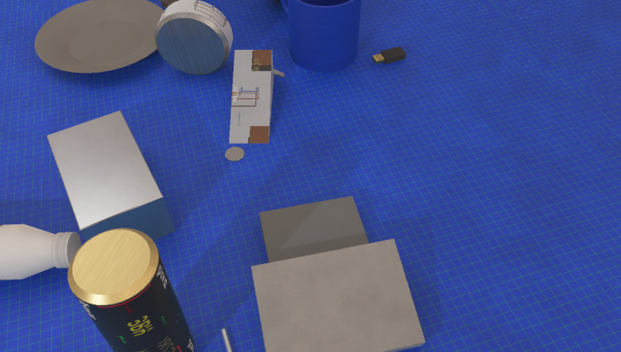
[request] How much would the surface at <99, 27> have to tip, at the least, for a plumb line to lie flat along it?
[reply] 90 deg
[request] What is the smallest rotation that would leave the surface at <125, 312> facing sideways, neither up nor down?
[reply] 0 deg
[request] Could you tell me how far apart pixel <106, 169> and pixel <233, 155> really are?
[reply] 13.0 centimetres
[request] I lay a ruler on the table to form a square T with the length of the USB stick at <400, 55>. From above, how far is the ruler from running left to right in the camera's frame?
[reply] 69 deg
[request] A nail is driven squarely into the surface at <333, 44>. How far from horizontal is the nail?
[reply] 0 deg
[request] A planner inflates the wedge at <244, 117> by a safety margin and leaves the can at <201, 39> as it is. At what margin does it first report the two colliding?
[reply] 0.7 centimetres
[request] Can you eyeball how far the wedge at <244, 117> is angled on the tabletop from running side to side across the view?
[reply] 90 deg
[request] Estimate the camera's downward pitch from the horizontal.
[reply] 49 deg
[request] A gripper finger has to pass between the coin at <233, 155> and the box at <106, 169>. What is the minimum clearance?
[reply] 7.8 centimetres
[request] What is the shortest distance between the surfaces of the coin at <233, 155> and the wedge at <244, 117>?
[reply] 0.7 centimetres
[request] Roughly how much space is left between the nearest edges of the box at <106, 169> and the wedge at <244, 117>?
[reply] 8.9 centimetres
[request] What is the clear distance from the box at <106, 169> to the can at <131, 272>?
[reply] 7.6 centimetres
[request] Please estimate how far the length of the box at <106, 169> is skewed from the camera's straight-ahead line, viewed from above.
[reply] 29 deg
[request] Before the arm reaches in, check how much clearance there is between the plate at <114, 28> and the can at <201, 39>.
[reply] 1.4 centimetres
